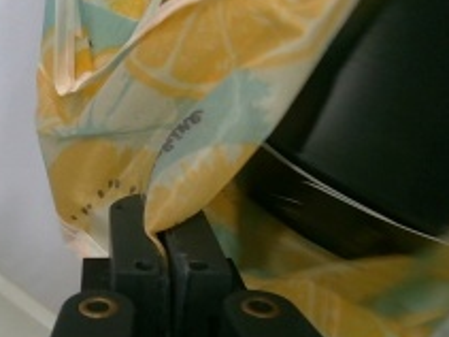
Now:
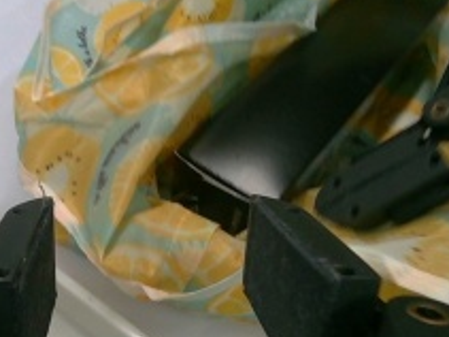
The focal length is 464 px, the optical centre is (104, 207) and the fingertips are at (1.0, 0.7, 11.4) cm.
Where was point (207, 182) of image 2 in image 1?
[318, 189]
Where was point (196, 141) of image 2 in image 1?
[310, 131]
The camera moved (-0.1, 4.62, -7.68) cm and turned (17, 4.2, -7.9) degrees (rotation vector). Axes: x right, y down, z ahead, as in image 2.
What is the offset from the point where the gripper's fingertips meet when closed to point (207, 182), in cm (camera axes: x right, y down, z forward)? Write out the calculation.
In image 1: (318, 189)
Lens distortion: small
Without the rotation = (318, 189) rotated by (-17, -4.2, 7.9) degrees = (277, 356)
Shift in y = 356 - 182 = 174 px
Pixels from centre = 356 - 207 = 149 px
Depth = (focal length * move down - pixels from centre * move ahead) / shift = (464 * 4.62 - 149 * (-7.68)) / 174 = (2143.68 - (-1144.32)) / 174 = 3288 / 174 = 18.9 cm
Right of the camera = (x - centre x) * depth / focal length = (207 - 104) * 18.9 / 464 = 4.2 cm
Down from the camera = (y - centre y) * depth / focal length = (182 - 207) * 18.9 / 464 = -1.0 cm
From the fingertips = (right, down, depth) - fingertips = (4.2, -1.0, 18.9) - (1.0, 0.7, 11.4) = (3.2, -1.7, 7.5) cm
Between the fingers? no
